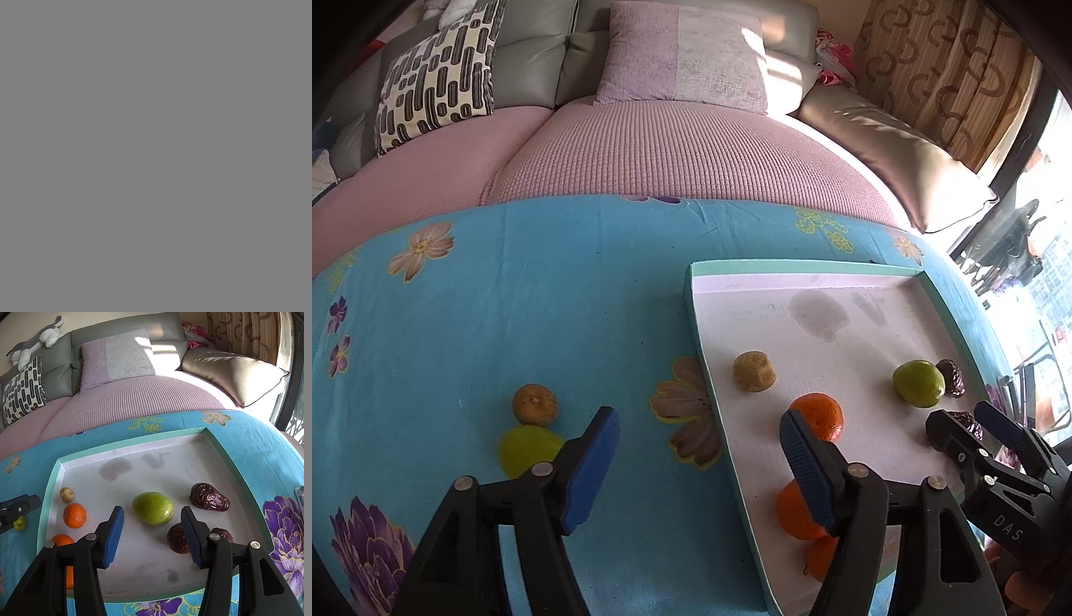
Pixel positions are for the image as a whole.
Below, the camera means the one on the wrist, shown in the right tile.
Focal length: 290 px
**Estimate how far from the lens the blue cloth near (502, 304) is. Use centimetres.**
17.6

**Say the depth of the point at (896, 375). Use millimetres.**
191

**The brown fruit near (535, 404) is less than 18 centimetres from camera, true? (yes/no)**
yes

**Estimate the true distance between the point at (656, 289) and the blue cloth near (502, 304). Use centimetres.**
11.7

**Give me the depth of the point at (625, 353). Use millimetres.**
180

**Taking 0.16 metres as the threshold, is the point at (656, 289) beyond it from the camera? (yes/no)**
yes

